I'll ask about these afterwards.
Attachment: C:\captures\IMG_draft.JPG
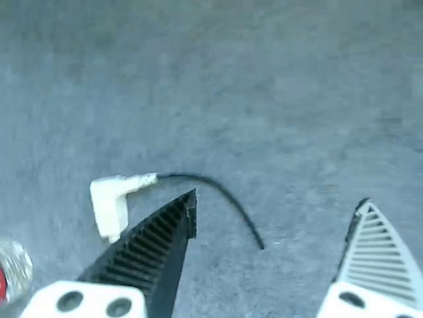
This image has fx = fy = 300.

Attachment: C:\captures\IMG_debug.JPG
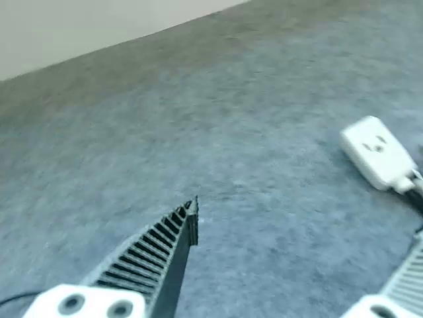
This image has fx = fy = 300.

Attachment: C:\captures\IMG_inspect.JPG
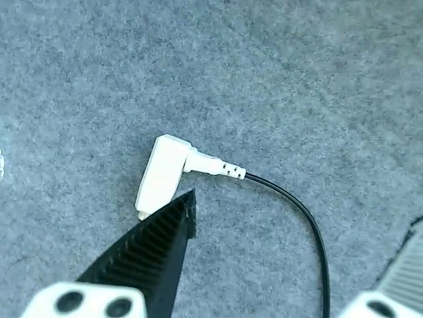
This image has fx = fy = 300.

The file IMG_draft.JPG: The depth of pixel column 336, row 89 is 243 mm.
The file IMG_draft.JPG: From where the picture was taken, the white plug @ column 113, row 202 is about 266 mm away.
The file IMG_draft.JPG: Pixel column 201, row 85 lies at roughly 265 mm from the camera.
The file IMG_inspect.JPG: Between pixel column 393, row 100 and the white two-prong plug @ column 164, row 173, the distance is 148 mm.
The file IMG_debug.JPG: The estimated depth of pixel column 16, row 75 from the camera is 469 mm.
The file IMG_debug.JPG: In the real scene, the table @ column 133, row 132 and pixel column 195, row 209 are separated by 231 mm, point to point.
